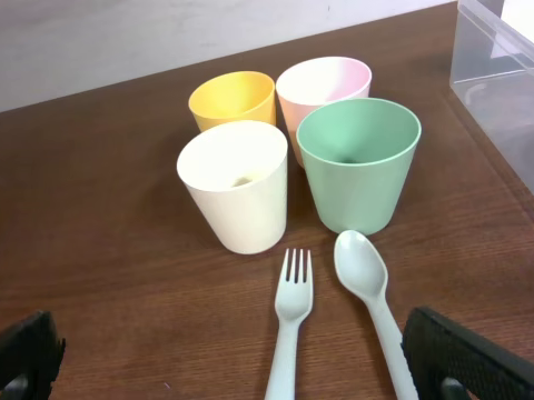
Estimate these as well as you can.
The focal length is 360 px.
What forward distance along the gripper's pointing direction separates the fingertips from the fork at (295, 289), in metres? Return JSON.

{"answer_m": 0.130}

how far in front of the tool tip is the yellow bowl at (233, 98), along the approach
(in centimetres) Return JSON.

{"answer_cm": 28.5}

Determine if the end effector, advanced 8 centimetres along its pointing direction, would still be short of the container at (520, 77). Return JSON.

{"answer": true}

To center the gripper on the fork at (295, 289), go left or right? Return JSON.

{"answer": "right"}

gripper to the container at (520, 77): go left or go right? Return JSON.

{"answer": "right"}

